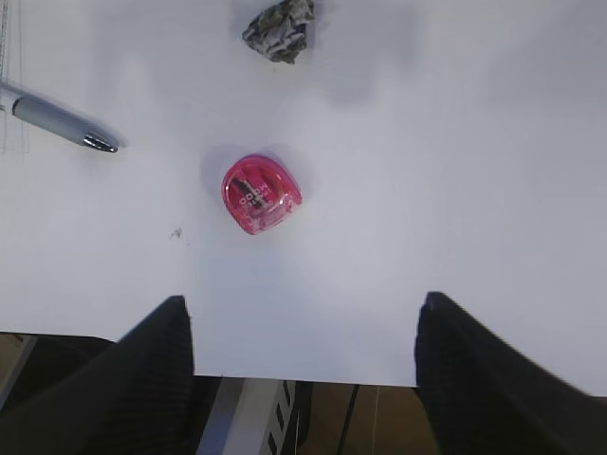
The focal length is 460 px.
how much do we shift the wrist sideways to center the fingers on the pink sharpener
Report lengths in inches. left by 0.7 inches
What's the remaining forward stroke to the pink sharpener? Report lengths in inches. 5.2 inches
